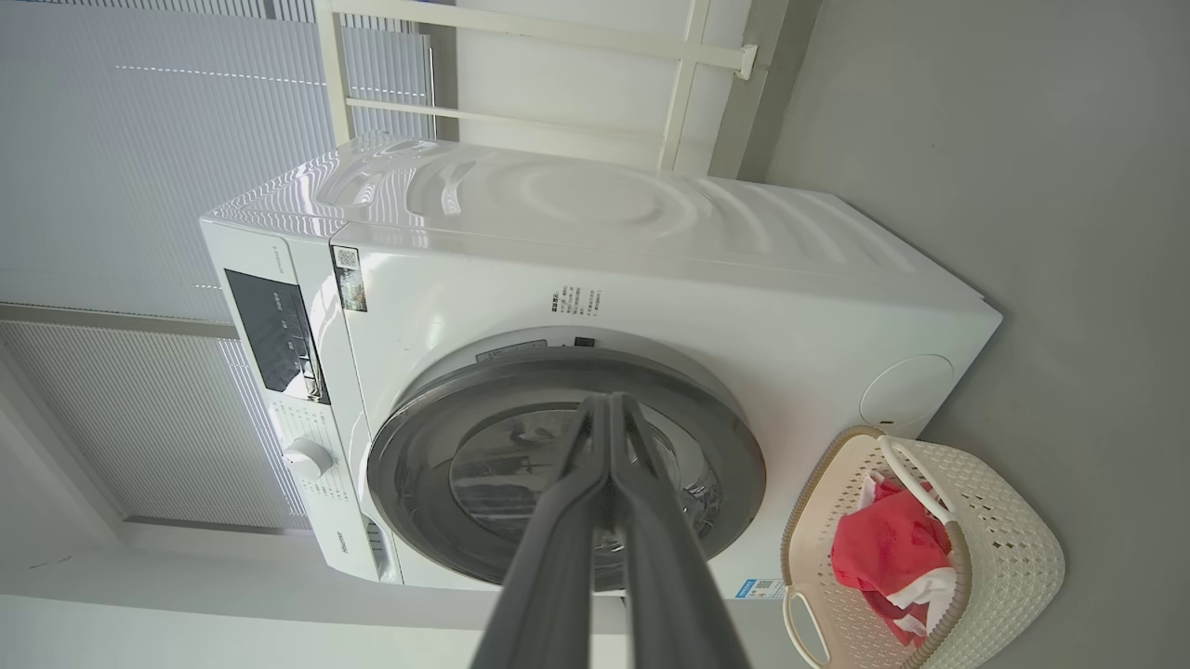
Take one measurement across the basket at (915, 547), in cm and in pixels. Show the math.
Physical size ≈ 29.3 cm
Edges: (783, 547), (1060, 547)
Apparent size = 1060 - 783 = 277 px
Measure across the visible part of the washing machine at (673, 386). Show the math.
Physical size ≈ 74.8 cm
Edges: (245, 345), (933, 412)
Apparent size = sqrt((933 - 245)^2 + (412 - 345)^2) = 691 px
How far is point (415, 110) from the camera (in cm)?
107.1
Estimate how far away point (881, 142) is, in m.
0.69
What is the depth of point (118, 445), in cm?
172.4
